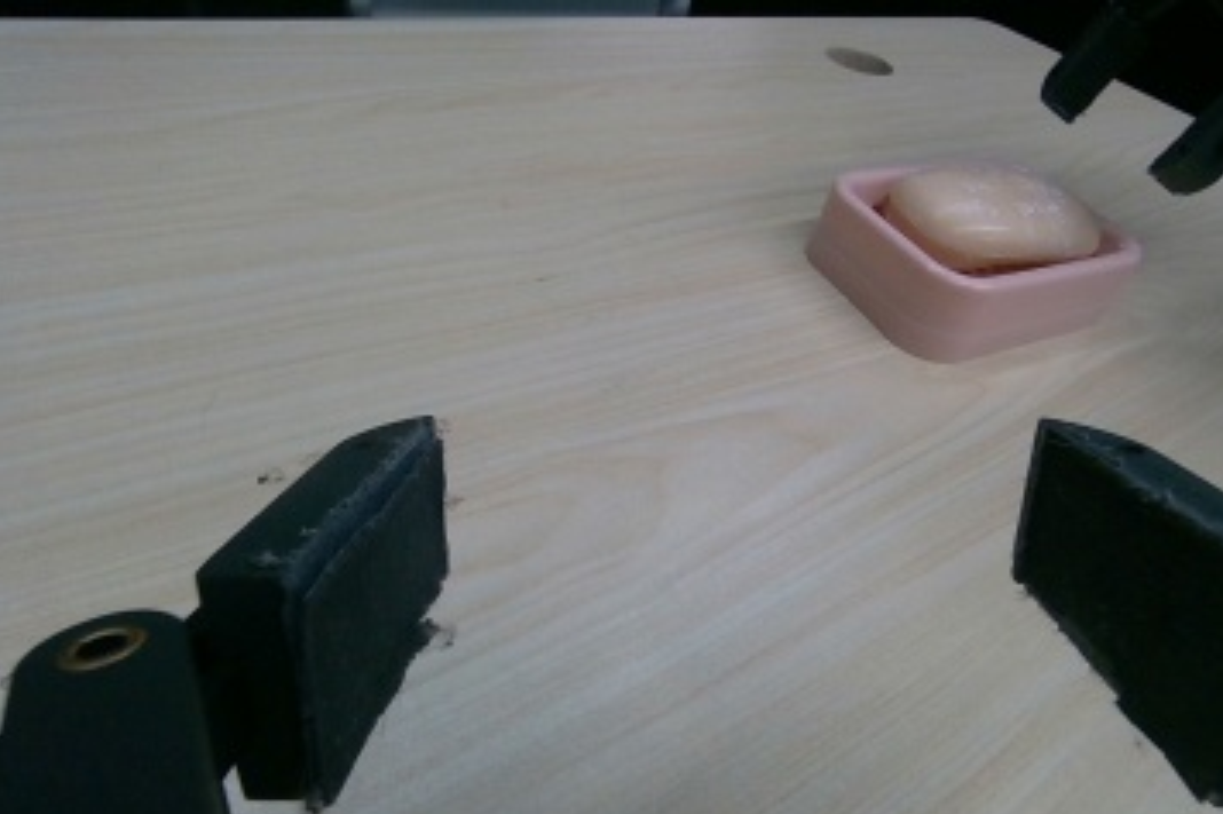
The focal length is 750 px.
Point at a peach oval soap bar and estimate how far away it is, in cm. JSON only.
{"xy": [991, 221], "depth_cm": 28.2}
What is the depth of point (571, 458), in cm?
21.7
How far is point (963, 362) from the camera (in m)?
0.287
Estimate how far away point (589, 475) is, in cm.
21.4
